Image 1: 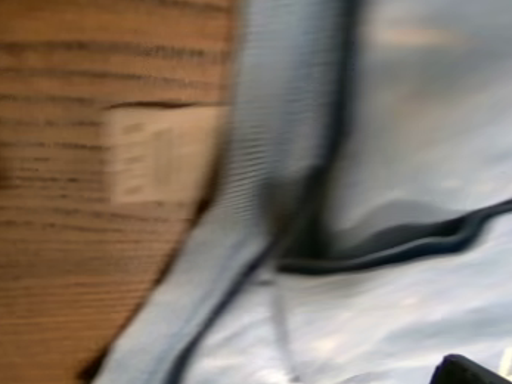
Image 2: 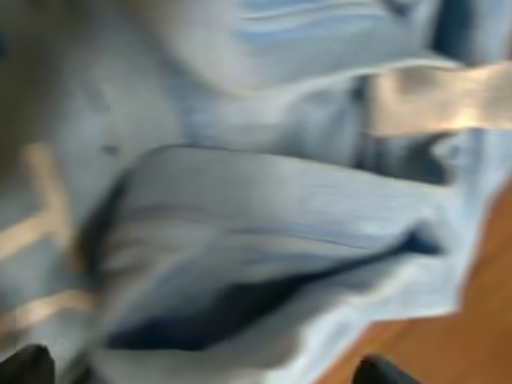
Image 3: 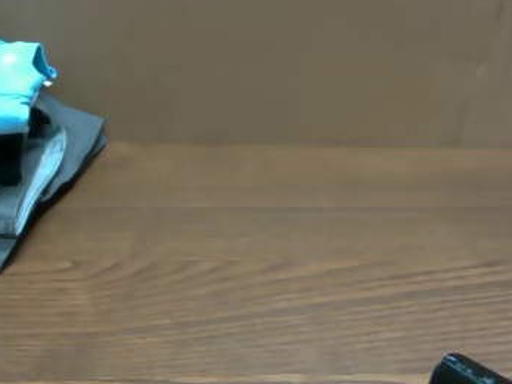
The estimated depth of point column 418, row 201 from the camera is 51.7 cm.
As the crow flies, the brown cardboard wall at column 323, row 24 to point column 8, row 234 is 41.0 cm.
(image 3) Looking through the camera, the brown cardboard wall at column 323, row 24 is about 56.5 cm away.
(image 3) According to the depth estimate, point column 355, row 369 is 31.1 cm from the camera.
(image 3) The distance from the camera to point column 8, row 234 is 35.1 cm.
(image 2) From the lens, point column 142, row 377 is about 11.2 cm away.
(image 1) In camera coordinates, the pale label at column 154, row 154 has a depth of 10.6 cm.
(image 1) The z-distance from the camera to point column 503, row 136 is 12.6 cm.
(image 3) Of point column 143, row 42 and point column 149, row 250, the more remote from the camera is point column 143, row 42.
